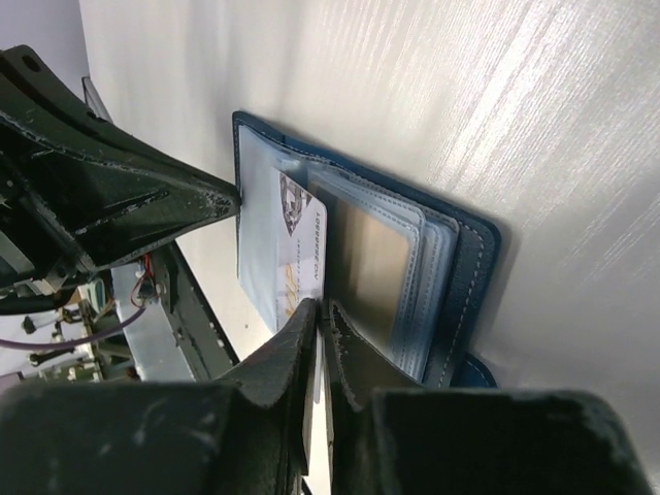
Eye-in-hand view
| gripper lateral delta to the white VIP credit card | left: 0.007 m |
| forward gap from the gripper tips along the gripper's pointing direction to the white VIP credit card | 0.025 m |
